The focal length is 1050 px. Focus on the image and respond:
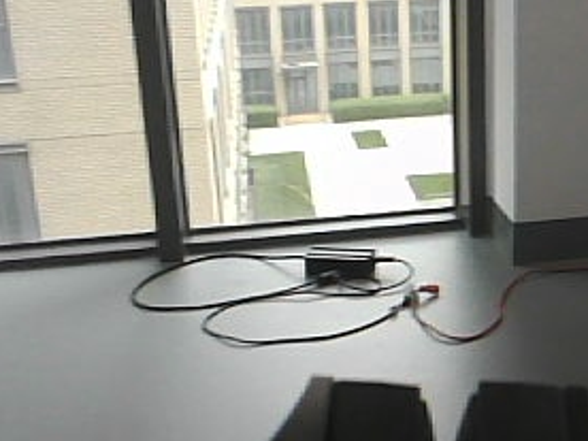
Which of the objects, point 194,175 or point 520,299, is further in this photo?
point 194,175

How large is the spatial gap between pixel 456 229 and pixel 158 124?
784mm

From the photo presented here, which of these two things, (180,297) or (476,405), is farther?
(180,297)

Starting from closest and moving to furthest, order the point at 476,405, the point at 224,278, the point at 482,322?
the point at 476,405
the point at 482,322
the point at 224,278

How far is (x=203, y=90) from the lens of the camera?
2.506 m

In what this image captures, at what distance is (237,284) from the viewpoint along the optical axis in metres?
2.432

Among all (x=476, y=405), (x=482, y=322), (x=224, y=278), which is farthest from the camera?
(x=224, y=278)

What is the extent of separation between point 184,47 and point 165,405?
0.892 metres

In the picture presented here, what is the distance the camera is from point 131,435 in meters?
1.890

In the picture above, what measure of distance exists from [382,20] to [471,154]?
39.2 centimetres

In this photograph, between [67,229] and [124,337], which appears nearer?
[124,337]

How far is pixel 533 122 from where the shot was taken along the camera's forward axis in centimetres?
235.3

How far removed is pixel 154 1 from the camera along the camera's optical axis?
238.1cm

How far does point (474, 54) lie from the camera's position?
2.459m

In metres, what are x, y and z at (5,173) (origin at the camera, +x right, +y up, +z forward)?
(-0.661, 0.109, 2.534)

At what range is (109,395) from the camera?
202.9 cm

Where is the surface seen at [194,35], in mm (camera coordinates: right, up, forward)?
(-224, 428, 2463)

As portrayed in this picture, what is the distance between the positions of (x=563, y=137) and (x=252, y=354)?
876 millimetres

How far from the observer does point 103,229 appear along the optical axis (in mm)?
2598

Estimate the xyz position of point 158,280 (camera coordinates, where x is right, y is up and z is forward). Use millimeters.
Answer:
(-309, -138, 2488)

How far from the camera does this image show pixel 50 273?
255.3cm

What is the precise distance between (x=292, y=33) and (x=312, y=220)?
46.8 centimetres

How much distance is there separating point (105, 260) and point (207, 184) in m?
0.305
